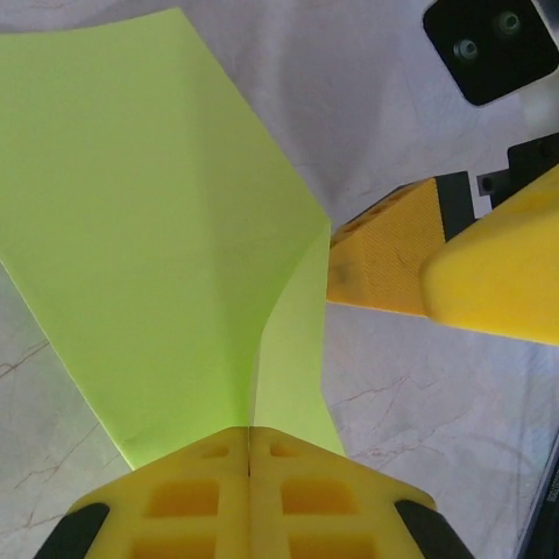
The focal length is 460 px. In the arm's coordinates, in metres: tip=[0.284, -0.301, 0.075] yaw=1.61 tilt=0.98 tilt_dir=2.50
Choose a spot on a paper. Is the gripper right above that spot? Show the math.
Paper: at (147, 221)
Spot straight below the gripper: (117, 437)
Offset right in the picture ≈ 0.004 m
Offset up in the picture ≈ 0.067 m
Picture right, in the arm's axes = (cos(yaw), sin(yaw)) = (cos(1.61), sin(1.61)) = (-0.039, 0.999)
Picture up, in the arm's axes = (-sin(yaw), cos(yaw)) = (-0.999, -0.039)
Move = offset right * picture right + offset up * picture up = 0.004 * (-0.039, 0.999) + 0.067 * (-0.999, -0.039) = (-0.067, 0.001) m
Target = tip + move = (0.284, -0.301) + (-0.067, 0.001) = (0.217, -0.300) m
Length of the move = sqrt((-0.067)^2 + 0.001^2) = 0.067 m
Lined up (within 0.02 m)? 0.067 >= 0.02, so no
